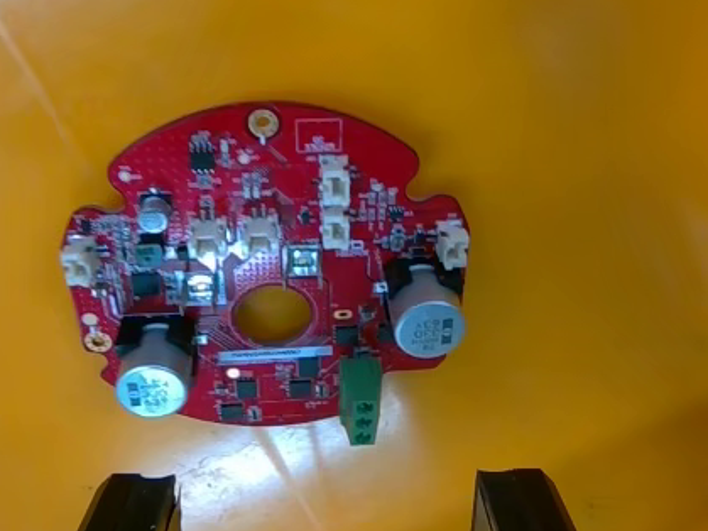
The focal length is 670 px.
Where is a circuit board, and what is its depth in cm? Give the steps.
Position in the image: (266, 266)
Endpoints: (63, 238), (461, 293)
Apparent size = sqrt((461 - 63)^2 + (293 - 238)^2) = 402 px
Physical size: about 9.0 cm
Depth = focal length * physical size / apparent size = 670 * 9.0 / 402 = 15.0 cm
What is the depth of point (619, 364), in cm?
18.3
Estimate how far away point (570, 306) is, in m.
0.176
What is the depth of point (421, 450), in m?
0.187
